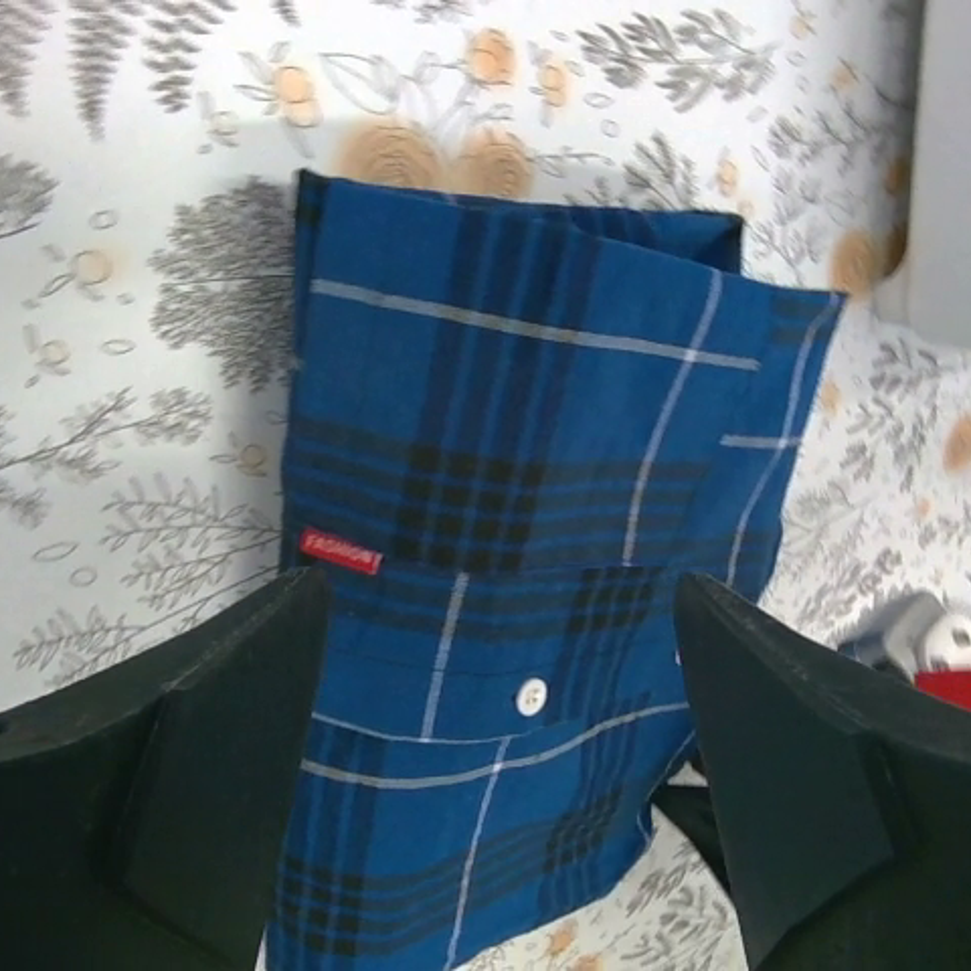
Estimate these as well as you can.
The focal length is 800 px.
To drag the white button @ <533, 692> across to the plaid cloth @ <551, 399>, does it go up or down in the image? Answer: Up.
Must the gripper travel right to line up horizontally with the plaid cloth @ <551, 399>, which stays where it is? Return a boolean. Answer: True
